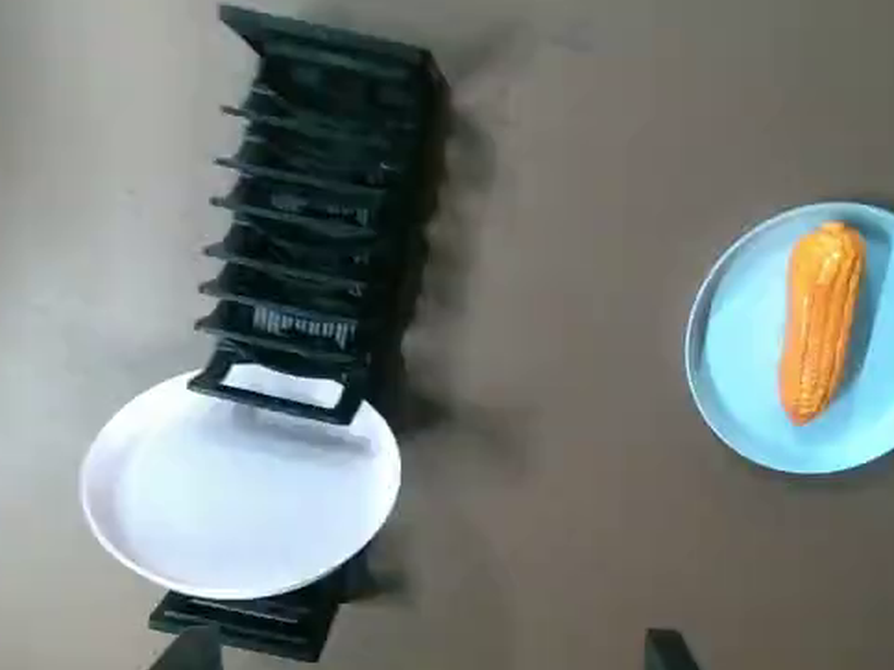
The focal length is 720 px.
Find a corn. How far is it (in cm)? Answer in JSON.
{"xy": [821, 318], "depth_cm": 45.3}
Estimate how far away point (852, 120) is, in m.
0.464
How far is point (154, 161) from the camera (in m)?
0.486
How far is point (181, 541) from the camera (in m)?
0.402
